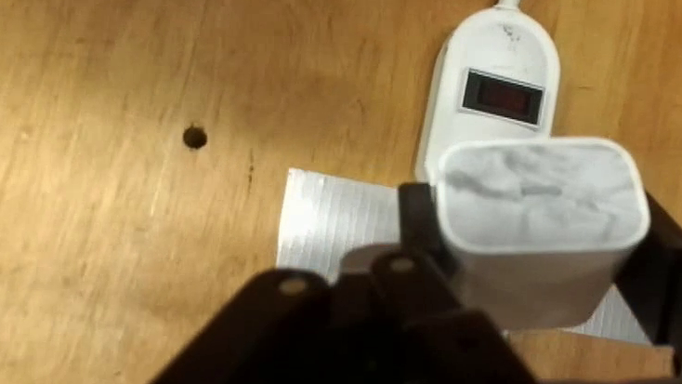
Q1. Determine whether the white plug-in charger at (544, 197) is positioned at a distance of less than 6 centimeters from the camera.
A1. No.

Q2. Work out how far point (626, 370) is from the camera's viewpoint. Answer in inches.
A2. 11.5 inches.

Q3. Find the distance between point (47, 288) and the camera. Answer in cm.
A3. 28.2 centimeters.

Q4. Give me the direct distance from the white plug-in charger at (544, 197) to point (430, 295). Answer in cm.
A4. 4.0 centimeters.

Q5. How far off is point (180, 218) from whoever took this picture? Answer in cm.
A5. 28.8 centimeters.

